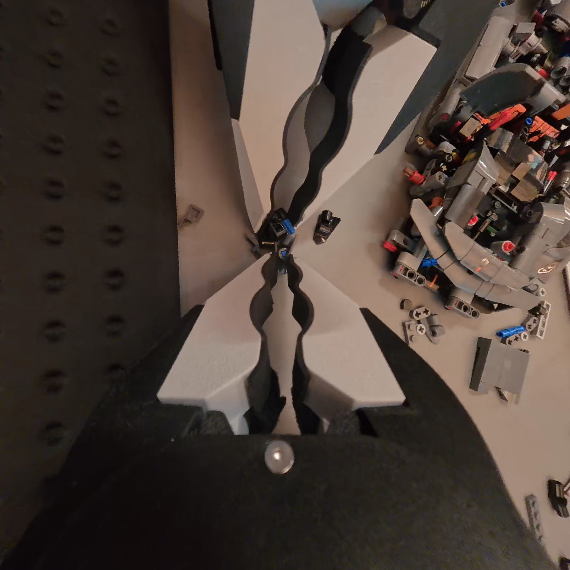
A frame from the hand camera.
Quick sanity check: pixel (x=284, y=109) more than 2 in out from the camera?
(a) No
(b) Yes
b
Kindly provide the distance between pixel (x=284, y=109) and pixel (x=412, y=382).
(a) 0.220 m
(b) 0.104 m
b
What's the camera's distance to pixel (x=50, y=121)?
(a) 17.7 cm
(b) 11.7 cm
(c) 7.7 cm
b
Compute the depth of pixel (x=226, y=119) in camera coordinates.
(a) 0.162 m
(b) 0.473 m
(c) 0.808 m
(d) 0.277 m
a
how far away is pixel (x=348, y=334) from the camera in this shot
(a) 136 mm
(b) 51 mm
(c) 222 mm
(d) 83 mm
d
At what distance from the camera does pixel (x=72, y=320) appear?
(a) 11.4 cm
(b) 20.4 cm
a
